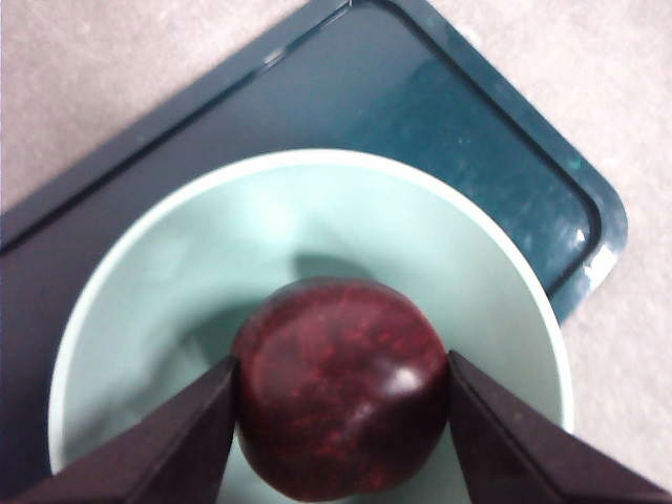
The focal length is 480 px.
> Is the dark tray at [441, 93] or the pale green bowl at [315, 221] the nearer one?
The pale green bowl, I think.
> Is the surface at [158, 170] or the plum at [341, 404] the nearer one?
The plum at [341, 404], I think.
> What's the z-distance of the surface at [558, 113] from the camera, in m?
Estimated at 0.214 meters.
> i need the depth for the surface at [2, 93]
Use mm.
177 millimeters or so.
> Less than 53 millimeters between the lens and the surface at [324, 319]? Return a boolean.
false
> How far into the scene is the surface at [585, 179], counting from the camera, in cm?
Depth: 19.9 centimeters.
